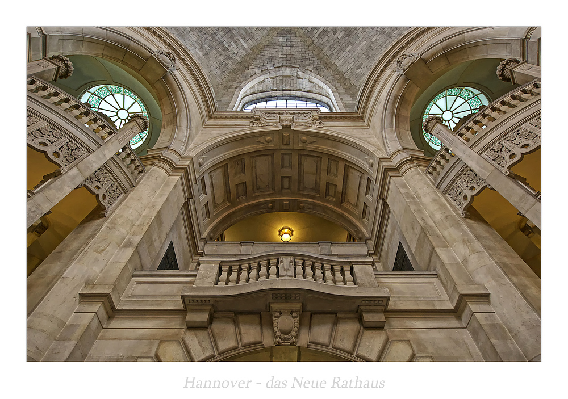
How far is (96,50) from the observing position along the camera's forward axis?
388 inches

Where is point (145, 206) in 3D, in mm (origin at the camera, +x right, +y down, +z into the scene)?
(-3070, 163, 7758)

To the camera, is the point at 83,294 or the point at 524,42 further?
the point at 524,42

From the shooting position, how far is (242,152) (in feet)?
39.0

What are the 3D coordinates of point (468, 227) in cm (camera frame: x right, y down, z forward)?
(371, 56, 704)

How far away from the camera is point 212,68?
640 inches

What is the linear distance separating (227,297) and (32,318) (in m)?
2.72

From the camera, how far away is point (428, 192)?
318 inches

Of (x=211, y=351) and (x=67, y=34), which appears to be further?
(x=67, y=34)

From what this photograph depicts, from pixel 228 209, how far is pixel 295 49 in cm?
1101

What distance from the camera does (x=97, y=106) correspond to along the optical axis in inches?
504

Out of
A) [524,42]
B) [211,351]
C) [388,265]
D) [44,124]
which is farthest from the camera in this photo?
[388,265]

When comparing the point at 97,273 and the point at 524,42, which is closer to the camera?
the point at 97,273

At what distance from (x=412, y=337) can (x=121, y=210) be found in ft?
19.9

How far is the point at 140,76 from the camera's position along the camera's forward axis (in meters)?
11.5

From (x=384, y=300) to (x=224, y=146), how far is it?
745 centimetres

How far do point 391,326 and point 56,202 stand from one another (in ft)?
19.3

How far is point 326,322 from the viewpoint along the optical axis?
589 centimetres

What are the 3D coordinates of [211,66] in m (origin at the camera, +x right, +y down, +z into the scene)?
(-3.37, -6.13, 16.19)

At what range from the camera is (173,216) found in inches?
341

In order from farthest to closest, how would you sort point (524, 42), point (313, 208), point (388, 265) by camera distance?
1. point (313, 208)
2. point (388, 265)
3. point (524, 42)

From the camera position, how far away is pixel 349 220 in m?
12.7

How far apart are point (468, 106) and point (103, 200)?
471 inches
